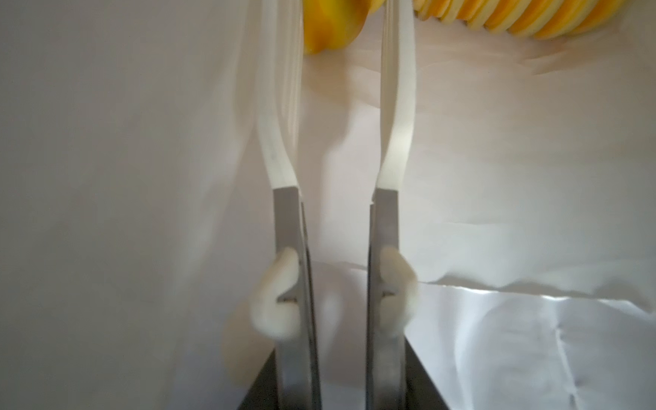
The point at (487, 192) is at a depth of 8 inches.
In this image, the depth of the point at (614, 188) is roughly 7 inches.
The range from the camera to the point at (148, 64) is 9 inches.
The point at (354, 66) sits 8 inches from the camera.
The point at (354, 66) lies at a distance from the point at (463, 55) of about 3 inches.
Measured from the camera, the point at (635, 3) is 7 inches away.
